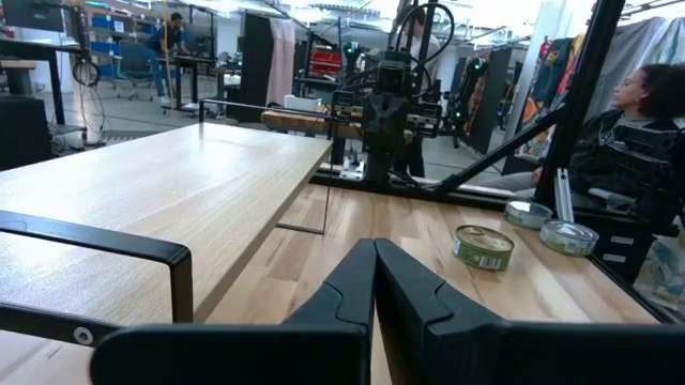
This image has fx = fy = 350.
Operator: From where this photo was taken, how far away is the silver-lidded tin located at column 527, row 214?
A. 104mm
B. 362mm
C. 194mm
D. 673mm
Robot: D.
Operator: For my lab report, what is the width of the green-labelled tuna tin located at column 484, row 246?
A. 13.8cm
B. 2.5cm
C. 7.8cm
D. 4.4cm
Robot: C.
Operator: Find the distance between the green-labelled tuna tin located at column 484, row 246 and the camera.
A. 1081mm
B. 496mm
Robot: B.
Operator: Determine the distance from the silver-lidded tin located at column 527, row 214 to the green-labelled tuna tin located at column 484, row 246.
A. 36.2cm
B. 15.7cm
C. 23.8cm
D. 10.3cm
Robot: C.
